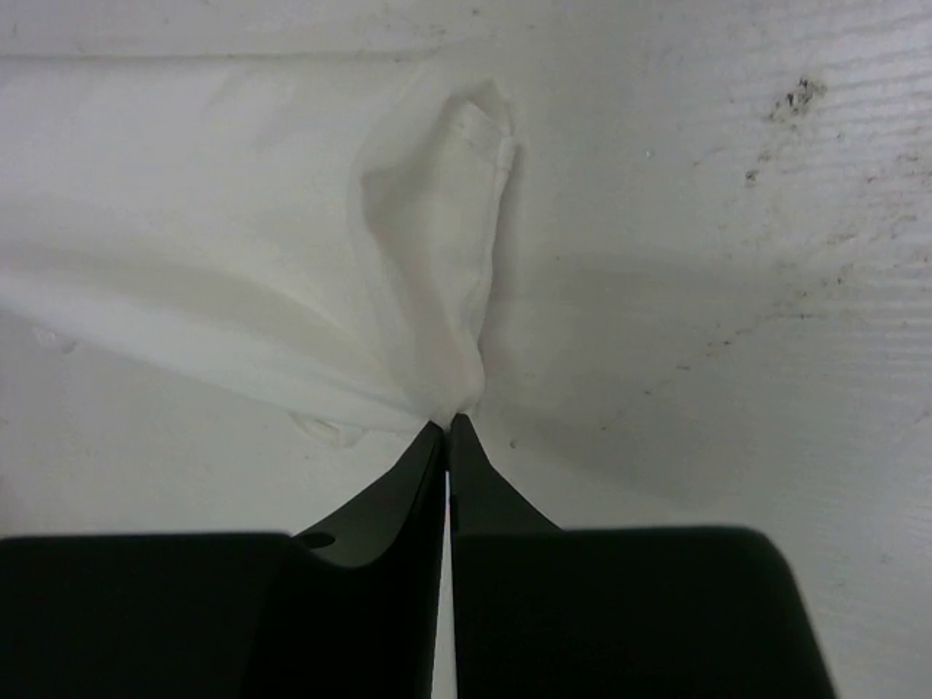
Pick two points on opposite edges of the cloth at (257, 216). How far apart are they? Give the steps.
True size ~ 12.2 cm
Endpoints: (257, 58), (257, 398)
Apparent size = 398 - 58 = 340 px
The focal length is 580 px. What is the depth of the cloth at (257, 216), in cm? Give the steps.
Distance = focal length * true size / apparent size = 580 * 12.2 / 340 = 20.8 cm
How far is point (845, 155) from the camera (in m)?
0.124
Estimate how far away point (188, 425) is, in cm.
26.3
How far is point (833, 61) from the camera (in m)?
0.122
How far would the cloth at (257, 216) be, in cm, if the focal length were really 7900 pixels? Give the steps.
Distance = focal length * true size / apparent size = 7900 * 12.2 / 340 = 283.5 cm
